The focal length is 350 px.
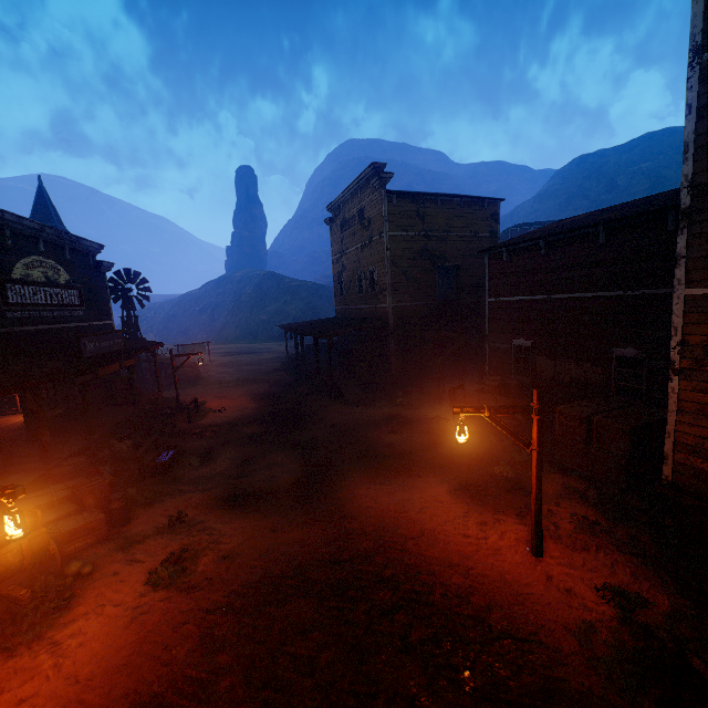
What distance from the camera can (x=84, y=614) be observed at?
250 inches

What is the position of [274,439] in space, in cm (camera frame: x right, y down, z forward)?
(-318, 345, 1423)

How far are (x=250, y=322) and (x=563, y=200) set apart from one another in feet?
239

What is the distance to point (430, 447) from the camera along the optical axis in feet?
41.2

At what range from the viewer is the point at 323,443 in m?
13.6

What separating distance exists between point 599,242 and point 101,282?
21.8 metres

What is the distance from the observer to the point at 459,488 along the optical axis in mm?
9750

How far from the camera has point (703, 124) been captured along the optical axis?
6.23 meters

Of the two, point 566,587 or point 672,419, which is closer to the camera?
point 566,587

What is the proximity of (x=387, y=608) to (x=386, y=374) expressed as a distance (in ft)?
50.0

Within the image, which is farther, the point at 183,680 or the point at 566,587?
the point at 566,587

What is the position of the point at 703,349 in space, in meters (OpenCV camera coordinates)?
(6.47, -0.09, 6.56)

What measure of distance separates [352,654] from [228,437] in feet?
35.6

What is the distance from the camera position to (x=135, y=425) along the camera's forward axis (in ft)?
49.5

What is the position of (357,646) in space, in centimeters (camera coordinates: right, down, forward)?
(6, 449, 543)

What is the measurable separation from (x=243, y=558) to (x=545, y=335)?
1205 cm

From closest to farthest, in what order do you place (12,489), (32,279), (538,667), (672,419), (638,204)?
1. (12,489)
2. (538,667)
3. (672,419)
4. (638,204)
5. (32,279)

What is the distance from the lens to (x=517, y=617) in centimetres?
574

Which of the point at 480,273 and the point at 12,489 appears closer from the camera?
the point at 12,489

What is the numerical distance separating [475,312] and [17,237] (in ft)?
67.8

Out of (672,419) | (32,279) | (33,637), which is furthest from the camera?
(32,279)

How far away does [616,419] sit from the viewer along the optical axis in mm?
9219

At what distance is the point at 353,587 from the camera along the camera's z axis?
6.55m
